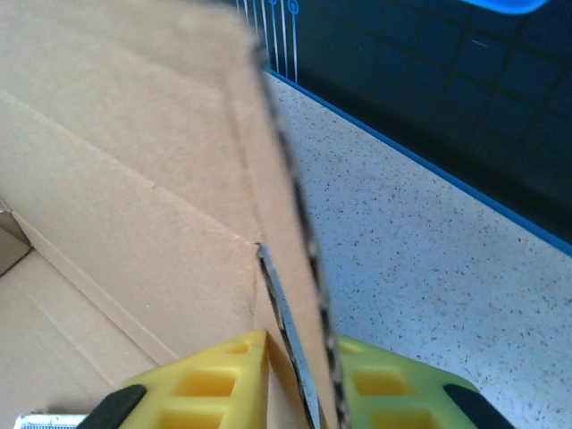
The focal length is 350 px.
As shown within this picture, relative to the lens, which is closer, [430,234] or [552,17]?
[552,17]

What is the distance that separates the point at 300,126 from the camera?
396mm

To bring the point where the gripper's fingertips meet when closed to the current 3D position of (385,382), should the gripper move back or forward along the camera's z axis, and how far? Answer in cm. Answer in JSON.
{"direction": "back", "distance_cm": 2.1}

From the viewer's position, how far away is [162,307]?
168 millimetres

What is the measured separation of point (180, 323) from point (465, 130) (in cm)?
29.0

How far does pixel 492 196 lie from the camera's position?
327 mm

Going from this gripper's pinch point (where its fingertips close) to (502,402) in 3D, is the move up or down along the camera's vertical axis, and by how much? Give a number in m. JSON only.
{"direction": "down", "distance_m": 0.087}

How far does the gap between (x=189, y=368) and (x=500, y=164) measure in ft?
1.068

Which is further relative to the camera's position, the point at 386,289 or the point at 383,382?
the point at 386,289

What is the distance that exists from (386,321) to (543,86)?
0.203 meters

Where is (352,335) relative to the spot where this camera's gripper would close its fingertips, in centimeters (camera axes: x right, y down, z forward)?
(4.8, 5.3, 16.9)

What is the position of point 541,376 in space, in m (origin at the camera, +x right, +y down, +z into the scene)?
(0.173, 0.108, 0.236)

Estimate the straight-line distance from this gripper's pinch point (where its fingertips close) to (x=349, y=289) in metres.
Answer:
0.197

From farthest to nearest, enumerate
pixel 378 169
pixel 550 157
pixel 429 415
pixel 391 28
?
pixel 378 169
pixel 391 28
pixel 550 157
pixel 429 415

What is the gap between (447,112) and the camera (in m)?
0.317

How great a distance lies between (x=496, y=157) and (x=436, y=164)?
60 millimetres

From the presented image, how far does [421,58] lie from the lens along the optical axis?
0.305 m

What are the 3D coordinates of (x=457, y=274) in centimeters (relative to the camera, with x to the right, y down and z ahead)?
(13.7, 4.6, 28.1)

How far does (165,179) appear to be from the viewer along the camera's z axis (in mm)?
98

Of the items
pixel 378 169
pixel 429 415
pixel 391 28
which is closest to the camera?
pixel 429 415

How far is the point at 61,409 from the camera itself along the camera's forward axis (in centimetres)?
24.8

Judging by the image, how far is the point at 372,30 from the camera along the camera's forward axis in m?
0.326

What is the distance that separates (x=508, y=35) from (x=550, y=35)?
1.01 inches

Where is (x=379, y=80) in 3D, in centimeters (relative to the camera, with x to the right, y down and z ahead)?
(9.4, -14.0, 35.5)

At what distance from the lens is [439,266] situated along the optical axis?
11.29 inches

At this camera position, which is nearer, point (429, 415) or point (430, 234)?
point (429, 415)

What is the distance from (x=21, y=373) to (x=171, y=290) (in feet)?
0.699
